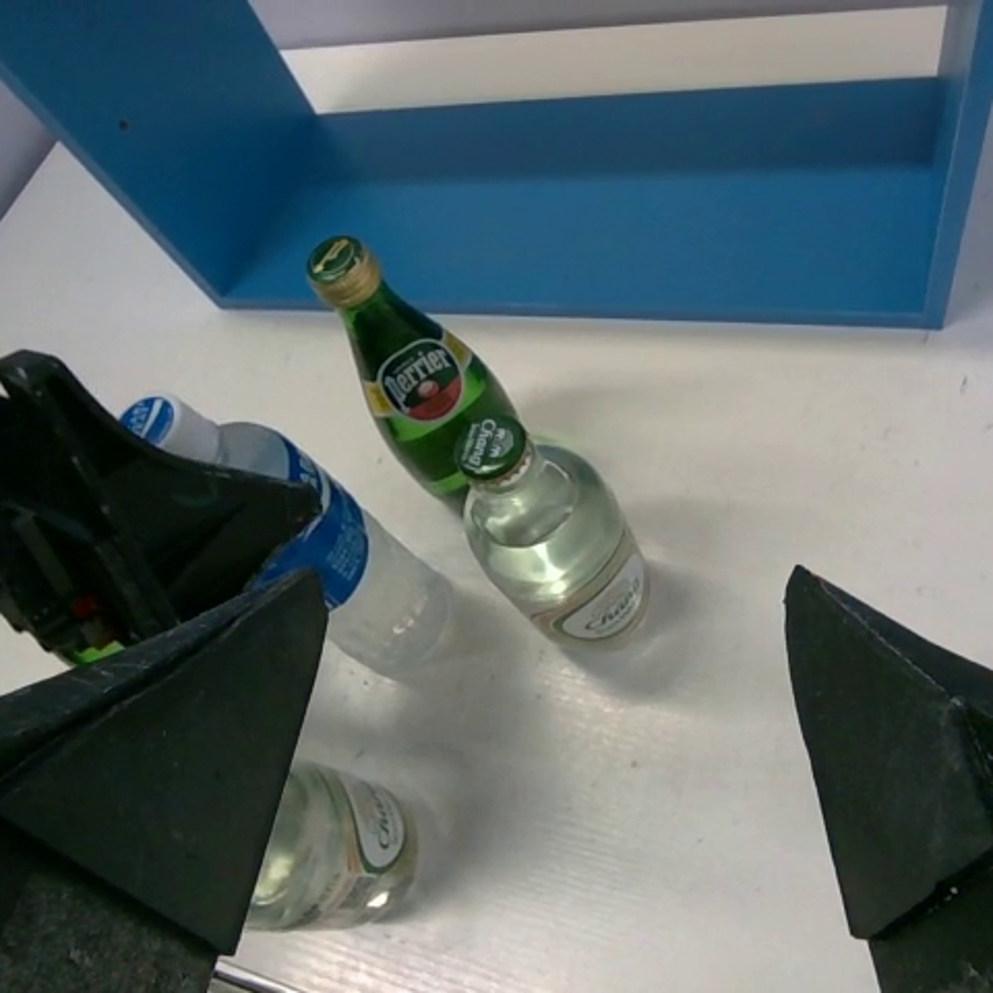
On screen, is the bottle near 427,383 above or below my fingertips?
Above.
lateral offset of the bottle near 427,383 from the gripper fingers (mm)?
66 mm left.
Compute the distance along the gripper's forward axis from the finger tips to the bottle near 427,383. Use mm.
195 mm.
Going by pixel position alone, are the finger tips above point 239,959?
Yes.
